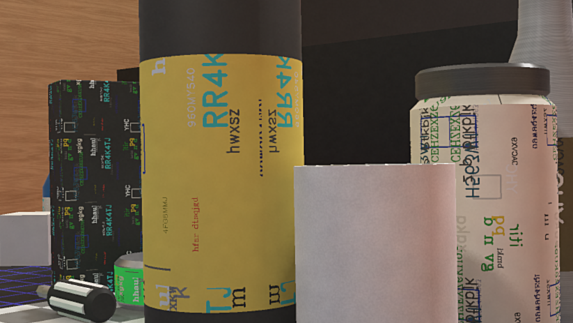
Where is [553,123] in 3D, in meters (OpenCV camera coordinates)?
(0.131, -0.019, 0.403)

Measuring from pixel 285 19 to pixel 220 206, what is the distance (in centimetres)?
8.8

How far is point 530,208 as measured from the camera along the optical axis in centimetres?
39.1

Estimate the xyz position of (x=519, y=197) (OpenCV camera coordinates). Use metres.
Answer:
(0.110, 0.017, 0.389)

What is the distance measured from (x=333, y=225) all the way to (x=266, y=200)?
5.1 cm

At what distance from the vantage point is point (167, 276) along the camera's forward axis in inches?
14.10

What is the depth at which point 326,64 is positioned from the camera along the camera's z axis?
1.352 m

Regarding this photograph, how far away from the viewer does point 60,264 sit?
0.658m

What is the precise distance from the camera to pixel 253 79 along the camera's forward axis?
1.161 feet

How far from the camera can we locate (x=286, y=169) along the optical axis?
36.5 centimetres

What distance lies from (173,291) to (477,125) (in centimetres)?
16.1

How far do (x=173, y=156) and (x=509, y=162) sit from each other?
0.158 m

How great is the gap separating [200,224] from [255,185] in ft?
0.094

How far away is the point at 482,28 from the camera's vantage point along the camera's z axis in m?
1.183

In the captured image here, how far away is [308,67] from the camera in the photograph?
4.510 feet

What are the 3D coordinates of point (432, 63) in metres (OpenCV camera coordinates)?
(0.219, -0.146, 1.233)

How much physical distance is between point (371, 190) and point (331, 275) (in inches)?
1.43

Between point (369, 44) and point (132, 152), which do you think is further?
point (369, 44)

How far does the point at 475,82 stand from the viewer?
39.3 centimetres
